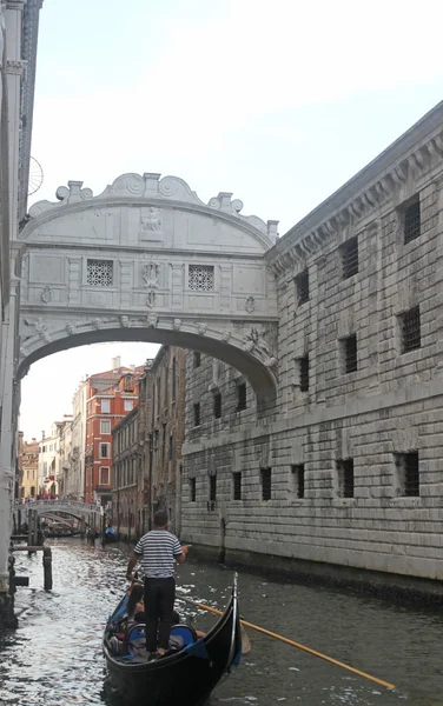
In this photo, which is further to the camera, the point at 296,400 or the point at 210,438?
the point at 210,438

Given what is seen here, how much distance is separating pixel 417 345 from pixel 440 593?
4398 millimetres

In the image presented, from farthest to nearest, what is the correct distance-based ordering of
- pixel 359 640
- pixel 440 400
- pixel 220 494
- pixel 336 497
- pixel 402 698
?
pixel 220 494
pixel 336 497
pixel 440 400
pixel 359 640
pixel 402 698

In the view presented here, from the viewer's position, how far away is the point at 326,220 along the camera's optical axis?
68.2 ft

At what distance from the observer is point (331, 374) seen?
2069cm

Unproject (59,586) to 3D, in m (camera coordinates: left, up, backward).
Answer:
(3.61, -5.21, -21.55)

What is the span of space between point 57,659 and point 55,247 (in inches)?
540

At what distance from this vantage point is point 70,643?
475 inches

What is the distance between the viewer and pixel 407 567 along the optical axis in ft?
55.0

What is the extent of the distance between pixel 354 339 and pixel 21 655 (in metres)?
11.0

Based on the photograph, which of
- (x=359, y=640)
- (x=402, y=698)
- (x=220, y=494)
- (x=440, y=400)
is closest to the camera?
(x=402, y=698)

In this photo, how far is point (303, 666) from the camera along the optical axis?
1018 centimetres

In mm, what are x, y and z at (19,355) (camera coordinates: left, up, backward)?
(4667, -68, -22328)

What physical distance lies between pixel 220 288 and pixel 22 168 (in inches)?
231

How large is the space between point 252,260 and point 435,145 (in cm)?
813

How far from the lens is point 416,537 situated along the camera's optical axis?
16.6m

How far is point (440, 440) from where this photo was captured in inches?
631

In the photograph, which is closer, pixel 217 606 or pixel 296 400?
pixel 217 606

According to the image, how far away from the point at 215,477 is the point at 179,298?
7.99 metres

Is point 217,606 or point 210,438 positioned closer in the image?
point 217,606

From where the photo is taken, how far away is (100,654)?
1099 cm

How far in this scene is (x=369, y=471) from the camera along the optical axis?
18.6 m

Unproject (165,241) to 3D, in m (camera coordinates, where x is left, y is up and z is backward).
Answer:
(1.35, 2.69, -23.39)
